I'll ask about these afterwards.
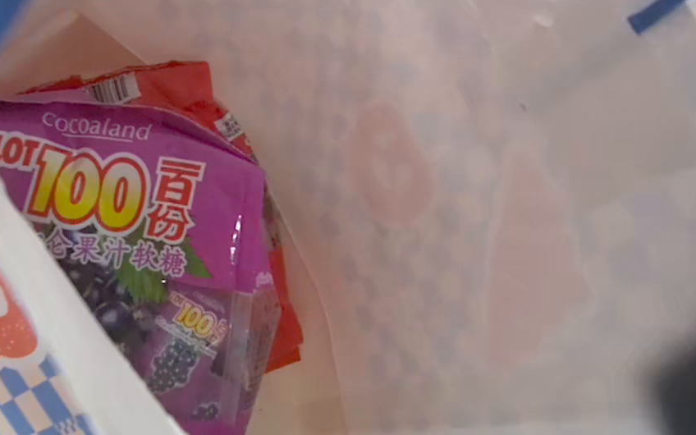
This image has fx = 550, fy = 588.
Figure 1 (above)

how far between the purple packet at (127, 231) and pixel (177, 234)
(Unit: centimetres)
1.9cm
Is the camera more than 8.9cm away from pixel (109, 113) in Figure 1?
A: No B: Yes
B
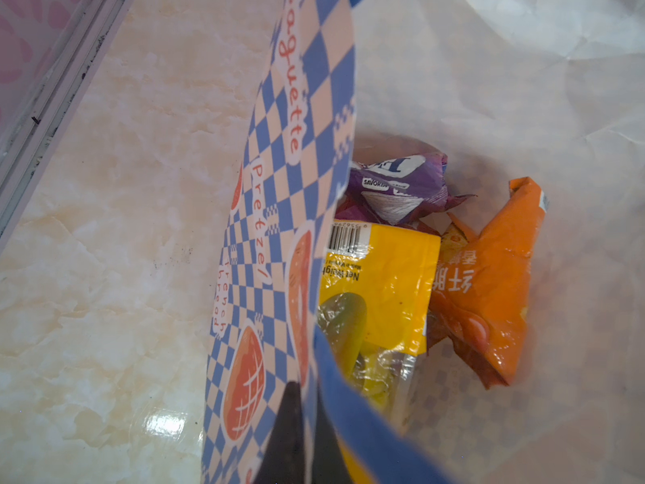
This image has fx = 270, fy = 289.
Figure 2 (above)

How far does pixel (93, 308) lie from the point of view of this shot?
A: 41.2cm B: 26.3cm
B
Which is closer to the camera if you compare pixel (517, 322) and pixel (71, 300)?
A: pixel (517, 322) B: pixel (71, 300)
A
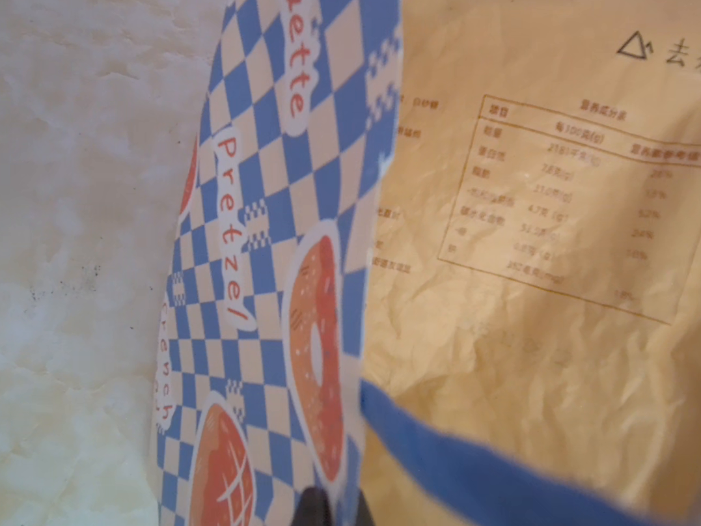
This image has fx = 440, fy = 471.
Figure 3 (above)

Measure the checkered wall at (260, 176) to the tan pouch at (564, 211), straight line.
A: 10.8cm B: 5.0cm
A
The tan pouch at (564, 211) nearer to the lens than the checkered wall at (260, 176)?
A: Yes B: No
B
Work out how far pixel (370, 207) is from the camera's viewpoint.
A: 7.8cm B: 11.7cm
A
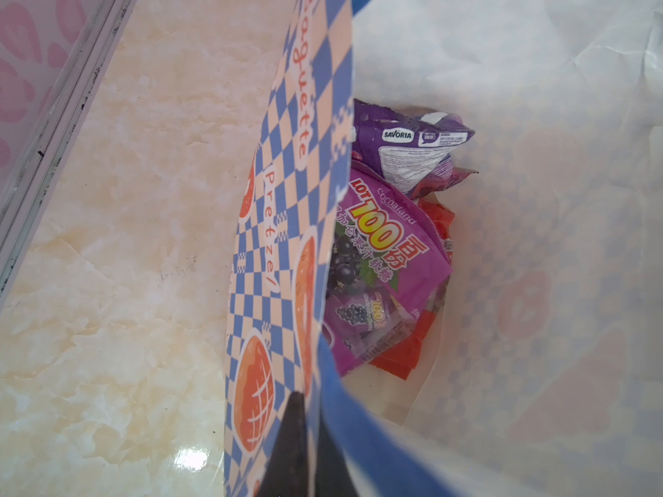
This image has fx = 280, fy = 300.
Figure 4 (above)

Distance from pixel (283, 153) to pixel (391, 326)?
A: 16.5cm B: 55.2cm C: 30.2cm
A
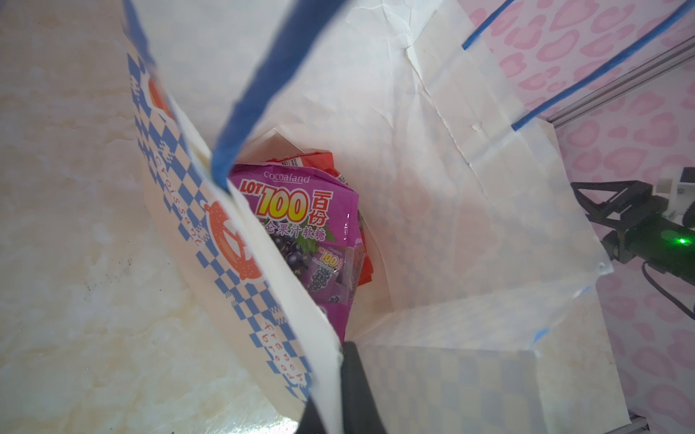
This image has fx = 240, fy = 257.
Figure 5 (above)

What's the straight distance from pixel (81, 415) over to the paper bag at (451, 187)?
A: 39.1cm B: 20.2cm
A
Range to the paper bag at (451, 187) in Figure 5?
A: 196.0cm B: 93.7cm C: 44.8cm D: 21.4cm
D
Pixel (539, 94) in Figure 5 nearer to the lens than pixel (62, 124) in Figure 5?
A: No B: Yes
A
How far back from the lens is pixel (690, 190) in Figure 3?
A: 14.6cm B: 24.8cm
A
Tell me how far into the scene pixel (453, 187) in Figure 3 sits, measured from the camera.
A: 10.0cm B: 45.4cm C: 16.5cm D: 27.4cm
C
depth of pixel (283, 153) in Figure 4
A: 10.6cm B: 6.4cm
A
